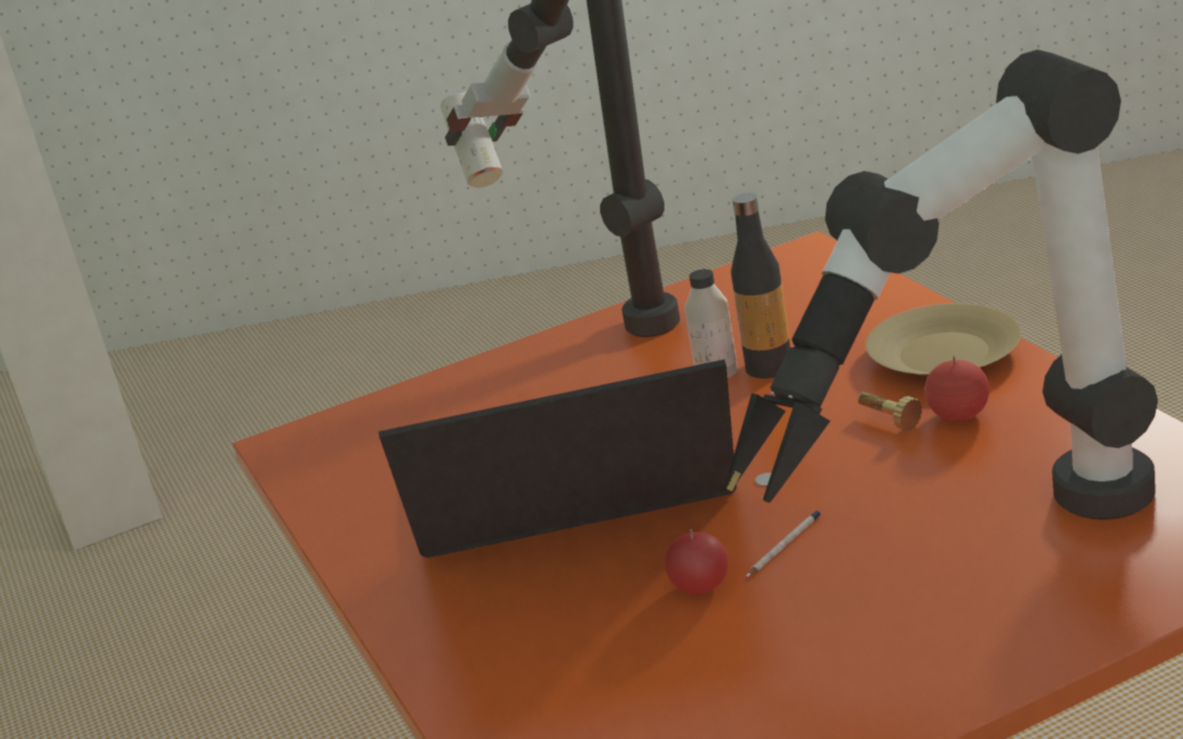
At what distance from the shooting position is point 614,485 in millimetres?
1896

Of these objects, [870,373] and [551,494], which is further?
[870,373]

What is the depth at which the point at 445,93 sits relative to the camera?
14.667 ft

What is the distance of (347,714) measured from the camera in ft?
10.145

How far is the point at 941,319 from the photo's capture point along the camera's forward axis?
86.77 inches

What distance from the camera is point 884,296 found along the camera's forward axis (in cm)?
231.8

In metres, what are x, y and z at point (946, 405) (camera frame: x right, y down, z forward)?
(0.400, 0.040, 1.969)

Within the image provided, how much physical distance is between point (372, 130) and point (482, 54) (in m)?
0.348

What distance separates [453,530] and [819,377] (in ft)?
1.585

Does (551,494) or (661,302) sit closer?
(551,494)

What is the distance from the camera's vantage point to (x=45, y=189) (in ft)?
11.444

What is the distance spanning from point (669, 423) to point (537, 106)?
2.781 meters

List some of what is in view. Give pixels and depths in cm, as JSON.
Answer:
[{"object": "laptop", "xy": [564, 459], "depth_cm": 184.5}, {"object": "can", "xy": [474, 147], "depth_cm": 245.3}]

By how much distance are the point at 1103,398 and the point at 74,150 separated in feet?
11.014

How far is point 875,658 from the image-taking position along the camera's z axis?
5.390 feet

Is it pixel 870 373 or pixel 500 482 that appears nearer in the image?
pixel 500 482

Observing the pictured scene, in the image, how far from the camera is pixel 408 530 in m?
1.998

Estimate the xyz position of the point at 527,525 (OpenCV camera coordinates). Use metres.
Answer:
(-0.071, 0.171, 1.925)
